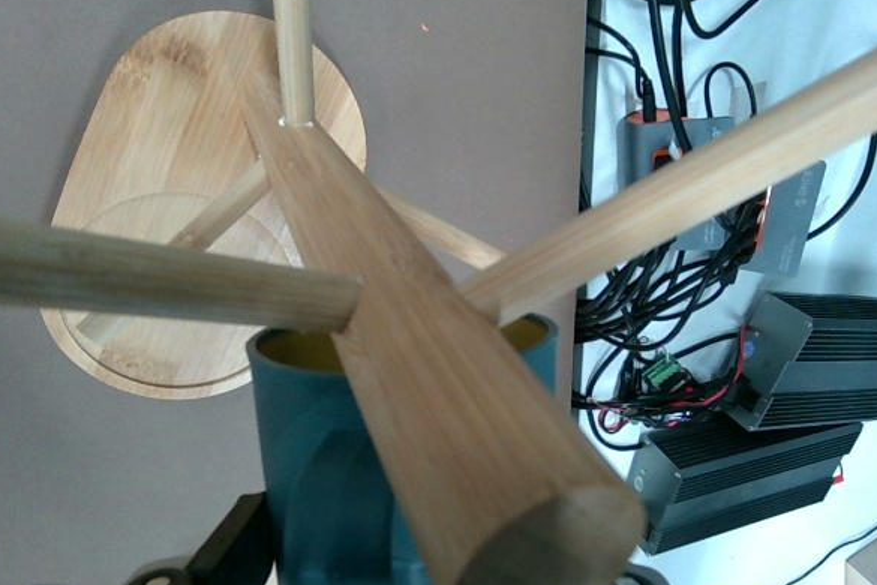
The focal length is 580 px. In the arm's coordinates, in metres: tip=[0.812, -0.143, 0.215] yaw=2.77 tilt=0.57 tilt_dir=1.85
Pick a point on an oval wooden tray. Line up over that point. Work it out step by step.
Oval wooden tray: at (128, 120)
Spot straight below the gripper: (291, 259)
Gap right in the picture ≈ -0.064 m
Gap up in the picture ≈ 0.084 m
Picture right, in the arm's axes = (cos(yaw), sin(yaw)) = (cos(2.77), sin(2.77)) = (-0.932, 0.363)
Picture up, in the arm's axes = (-sin(yaw), cos(yaw)) = (-0.363, -0.932)
Move = gap right × picture right + gap up × picture up = -0.064 × (-0.932, 0.363) + 0.084 × (-0.363, -0.932) = (0.029, -0.102) m
New position = tip + move = (0.812, -0.143) + (0.029, -0.102) = (0.841, -0.245) m
Length of the move = √(0.029² + (-0.102)²) = 0.106 m
Lined up to begin with (within 0.02 m)? 0.106 ≥ 0.02, so no
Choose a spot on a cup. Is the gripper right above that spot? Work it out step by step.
Cup: at (323, 510)
Spot straight below the gripper: (291, 259)
Gap right in the picture ≈ -0.023 m, after correcting for the viewing angle (in raw pixels, the point is right of the landing spot)
Gap up in the picture ≈ 0.051 m, after correcting for the viewing angle (in raw pixels, the point is below the landing spot)
Picture right, in the arm's axes = (cos(yaw), sin(yaw)) = (cos(2.77), sin(2.77)) = (-0.932, 0.363)
Picture up, in the arm's axes = (-sin(yaw), cos(yaw)) = (-0.363, -0.932)
Move = gap right × picture right + gap up × picture up = -0.023 × (-0.932, 0.363) + 0.051 × (-0.363, -0.932) = (0.003, -0.056) m
New position = tip + move = (0.812, -0.143) + (0.003, -0.056) = (0.815, -0.199) m
Length of the move = √(0.003² + (-0.056)²) = 0.056 m
Lined up (within 0.02 m)? 0.056 ≥ 0.02, so no
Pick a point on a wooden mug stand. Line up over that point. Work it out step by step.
Wooden mug stand: at (413, 360)
Spot straight below the gripper: (291, 259)
Gap right in the picture ≈ -0.009 m, after correcting for the viewing angle (in raw pixels, the point is right of the landing spot)
Gap up in the picture ≈ 0.093 m, after correcting for the viewing angle (in raw pixels, the point is below the landing spot)
Picture right, in the arm's axes = (cos(yaw), sin(yaw)) = (cos(2.77), sin(2.77)) = (-0.932, 0.363)
Picture up, in the arm's axes = (-sin(yaw), cos(yaw)) = (-0.363, -0.932)
Move = gap right × picture right + gap up × picture up = -0.009 × (-0.932, 0.363) + 0.093 × (-0.363, -0.932) = (-0.025, -0.090) m
New position = tip + move = (0.812, -0.143) + (-0.025, -0.090) = (0.787, -0.233) m
Length of the move = √((-0.025)² + (-0.090)²) = 0.093 m
Lined up to begin with (within 0.02 m)? 0.093 ≥ 0.02, so no
